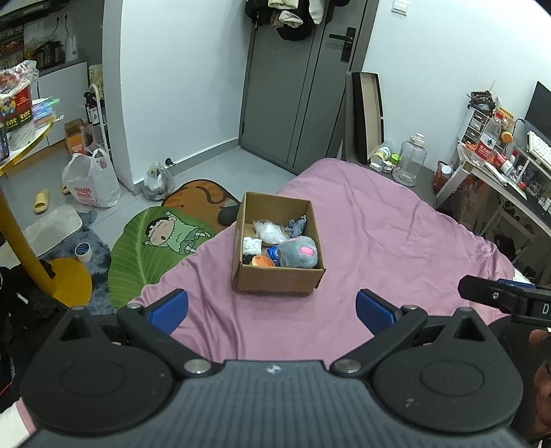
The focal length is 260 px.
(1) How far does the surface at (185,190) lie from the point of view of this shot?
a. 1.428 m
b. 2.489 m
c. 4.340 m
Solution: a.
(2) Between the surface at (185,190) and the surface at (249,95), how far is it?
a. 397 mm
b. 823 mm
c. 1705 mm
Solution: b.
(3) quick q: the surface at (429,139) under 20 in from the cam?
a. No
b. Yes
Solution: a.
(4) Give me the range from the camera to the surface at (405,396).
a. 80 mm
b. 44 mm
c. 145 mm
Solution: b.
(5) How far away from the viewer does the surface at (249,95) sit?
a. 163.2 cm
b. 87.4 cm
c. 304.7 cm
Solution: a.
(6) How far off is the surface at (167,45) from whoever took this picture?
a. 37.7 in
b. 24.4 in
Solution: a.
